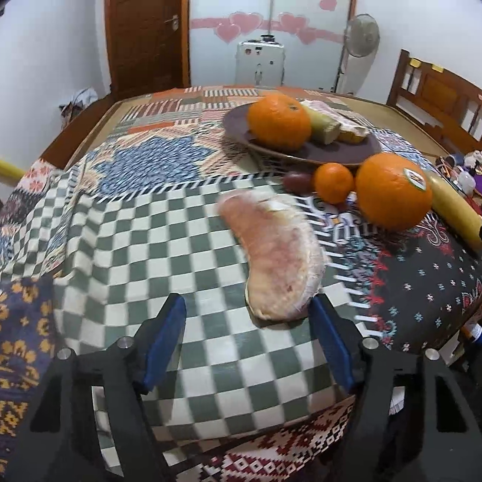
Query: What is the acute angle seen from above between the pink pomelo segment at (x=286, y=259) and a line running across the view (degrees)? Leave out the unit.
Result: 74
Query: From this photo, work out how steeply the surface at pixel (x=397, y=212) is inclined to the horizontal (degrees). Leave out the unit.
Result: 86
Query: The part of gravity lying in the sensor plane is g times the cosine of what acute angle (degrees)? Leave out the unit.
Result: 50
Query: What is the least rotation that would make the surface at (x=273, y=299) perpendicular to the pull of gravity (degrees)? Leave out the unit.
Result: 29
